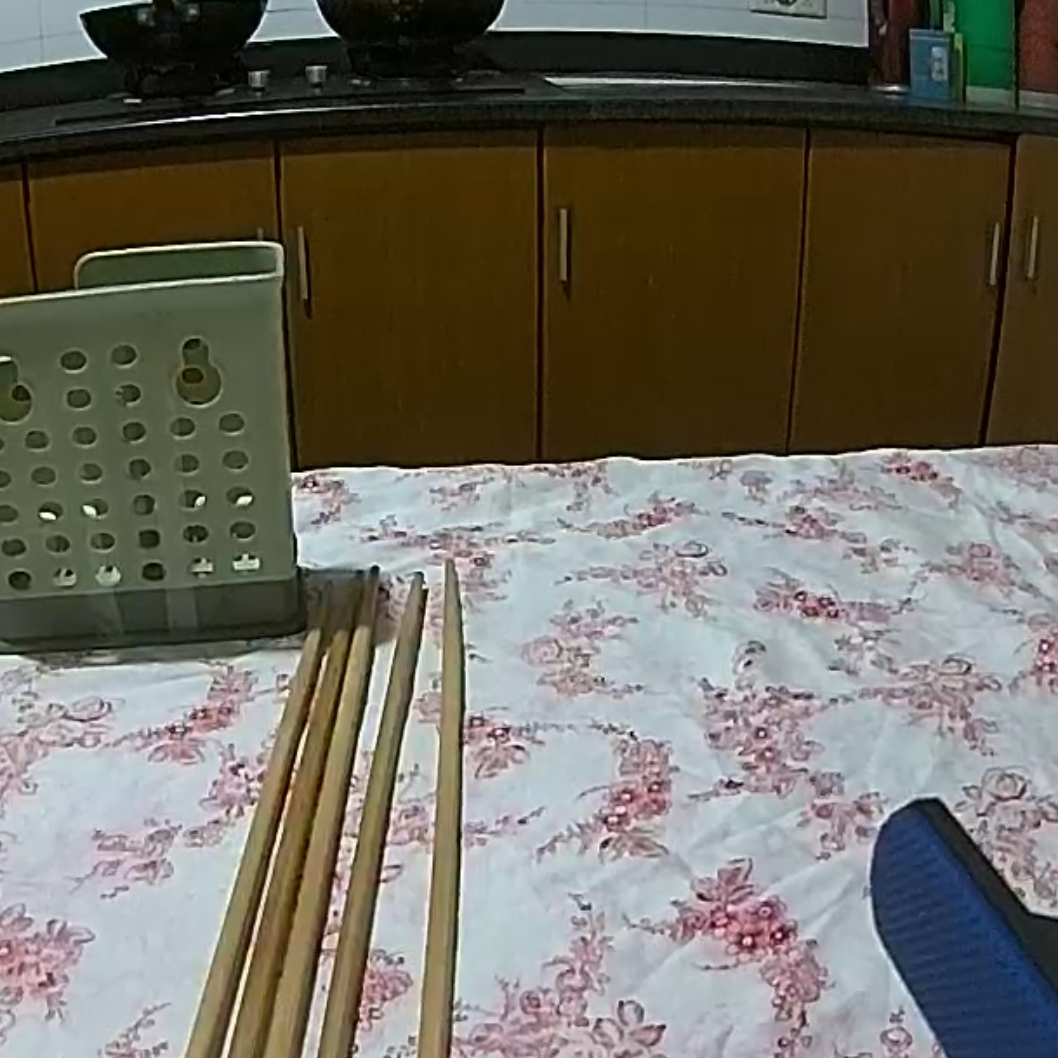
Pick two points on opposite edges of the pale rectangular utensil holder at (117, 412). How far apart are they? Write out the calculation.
Physical size ≈ 15.8 cm
Opposite edges: (97, 253), (124, 643)
Size in pixels = sqrt((124 - 97)^2 + (643 - 253)^2) = 391 px
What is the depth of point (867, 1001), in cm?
24.2
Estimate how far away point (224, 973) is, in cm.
26.1
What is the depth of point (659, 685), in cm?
38.8
